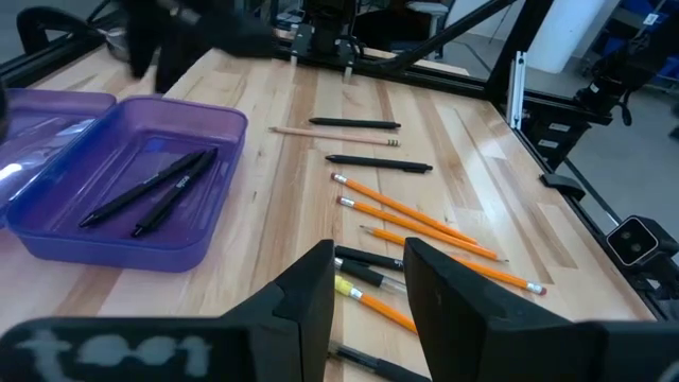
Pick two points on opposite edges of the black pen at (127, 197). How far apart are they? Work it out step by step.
True size ≈ 13.2 cm
Edge pixels: (80, 227), (202, 152)
Size in the image = √((202 - 80)² + (227 - 152)²) = 143 px
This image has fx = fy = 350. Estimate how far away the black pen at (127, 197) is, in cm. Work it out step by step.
Depth = focal length × true size / size in the image = 350 × 13.2 / 143 = 32.3 cm
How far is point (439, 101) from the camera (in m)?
0.658
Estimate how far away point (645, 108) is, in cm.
383.1
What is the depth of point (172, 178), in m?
0.342
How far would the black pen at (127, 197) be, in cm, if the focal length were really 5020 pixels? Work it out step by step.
Depth = focal length × true size / size in the image = 5020 × 13.2 / 143 = 463.4 cm
